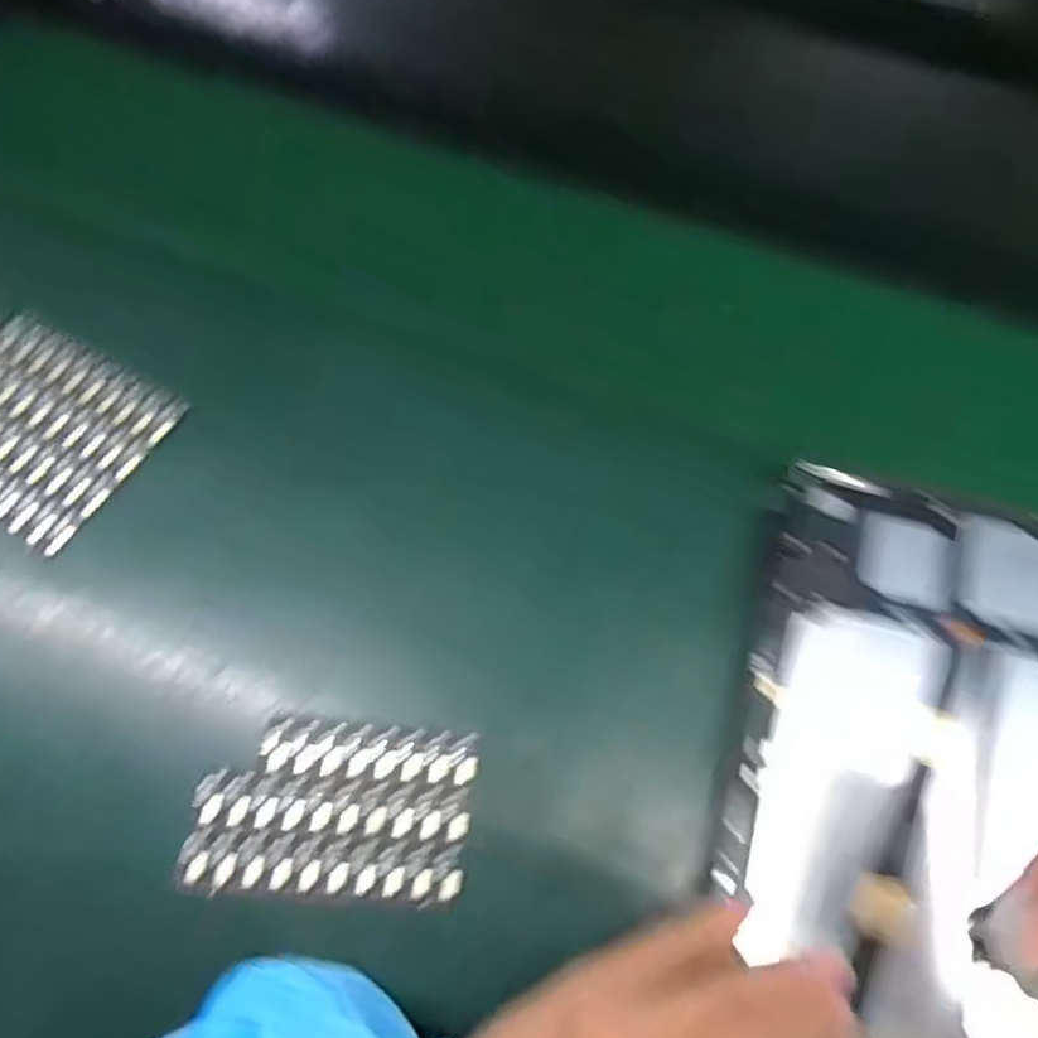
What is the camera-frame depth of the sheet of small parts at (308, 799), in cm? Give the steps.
Edge pixels: (191, 803), (471, 818)
Actual size across the line of sight: about 10.6 cm
Apparent size = sqrt((471 - 191)^2 + (818 - 803)^2) = 280 px
Focal length: about 830 px
Distance = focal length * actual size / apparent size = 830 * 10.6 / 280 = 31.4 cm
